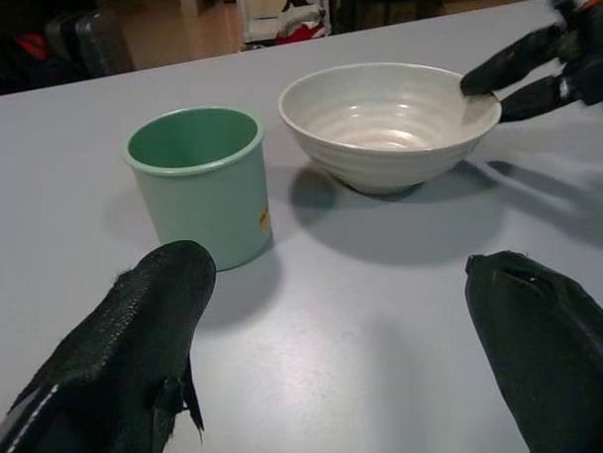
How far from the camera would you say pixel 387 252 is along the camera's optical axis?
27.1cm

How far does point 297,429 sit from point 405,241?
0.145 meters

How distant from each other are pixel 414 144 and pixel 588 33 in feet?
0.458

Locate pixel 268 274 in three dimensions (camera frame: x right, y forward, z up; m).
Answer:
(-0.021, 0.260, -0.031)

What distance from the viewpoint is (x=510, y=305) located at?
82 millimetres

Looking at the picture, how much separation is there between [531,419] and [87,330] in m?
0.081

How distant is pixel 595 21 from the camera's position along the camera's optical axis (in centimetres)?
24.4

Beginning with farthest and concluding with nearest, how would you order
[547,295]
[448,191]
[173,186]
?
[448,191] > [173,186] > [547,295]

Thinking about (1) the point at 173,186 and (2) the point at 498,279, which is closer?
(2) the point at 498,279

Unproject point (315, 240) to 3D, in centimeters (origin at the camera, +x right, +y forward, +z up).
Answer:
(1.0, 28.3, -1.0)

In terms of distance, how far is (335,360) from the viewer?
211 mm

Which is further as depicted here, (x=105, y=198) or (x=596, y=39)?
(x=105, y=198)

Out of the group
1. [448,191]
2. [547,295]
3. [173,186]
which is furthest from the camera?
[448,191]

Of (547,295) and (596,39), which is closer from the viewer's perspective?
(547,295)

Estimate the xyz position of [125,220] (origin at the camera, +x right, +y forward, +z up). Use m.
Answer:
(-0.136, 0.311, 0.005)

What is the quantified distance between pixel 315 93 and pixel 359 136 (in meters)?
0.055

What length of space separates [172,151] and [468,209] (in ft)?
0.714

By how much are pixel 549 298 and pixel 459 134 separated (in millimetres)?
275

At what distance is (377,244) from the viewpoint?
0.910 ft

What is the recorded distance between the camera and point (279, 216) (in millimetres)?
306

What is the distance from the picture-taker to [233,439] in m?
0.183

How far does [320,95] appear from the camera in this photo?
355 millimetres

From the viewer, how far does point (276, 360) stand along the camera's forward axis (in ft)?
0.699
